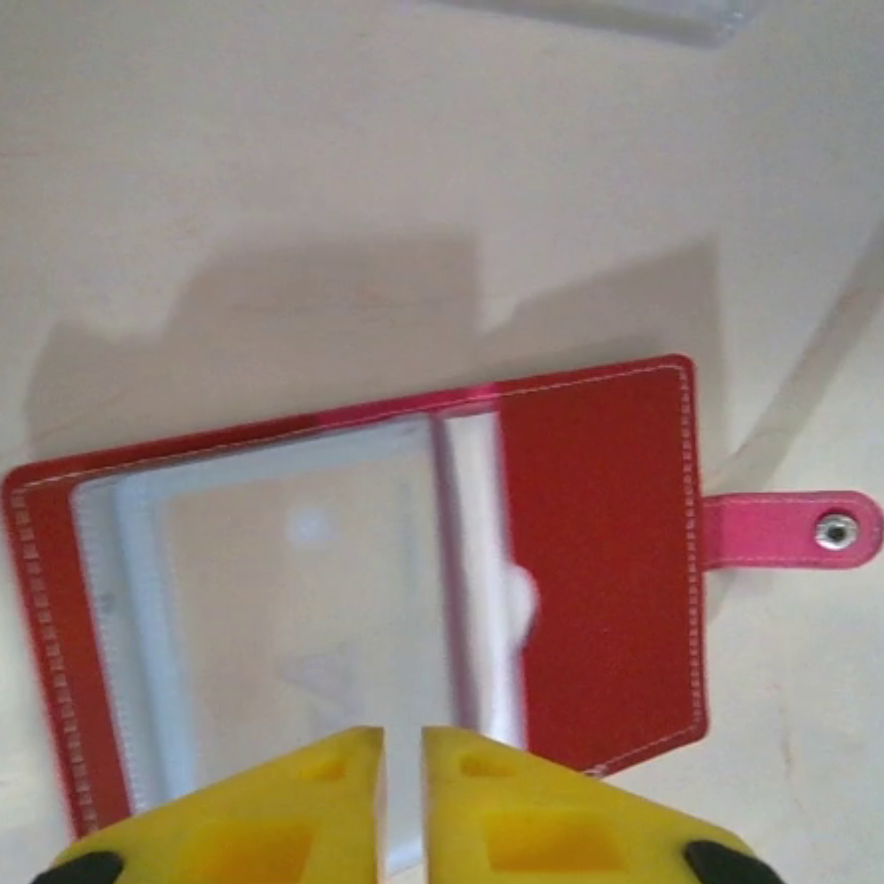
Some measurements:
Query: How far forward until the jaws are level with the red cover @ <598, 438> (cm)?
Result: 9.9 centimetres
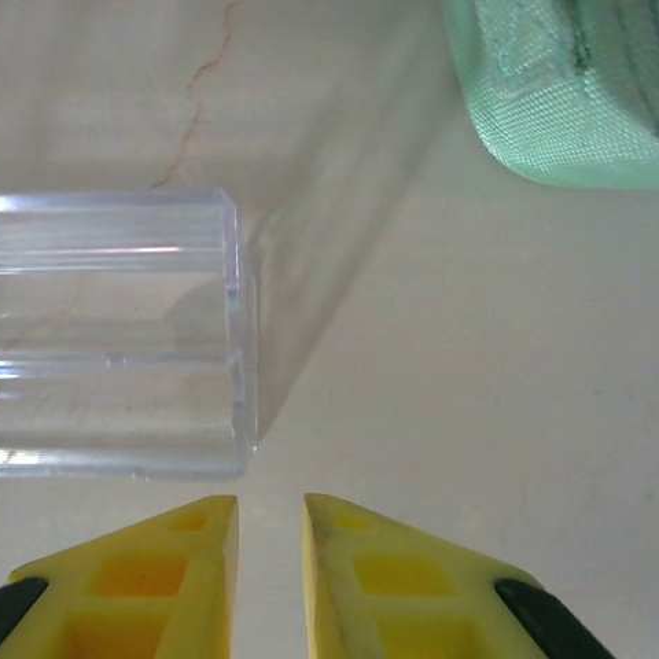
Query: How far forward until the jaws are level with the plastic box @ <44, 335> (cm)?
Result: 7.7 centimetres
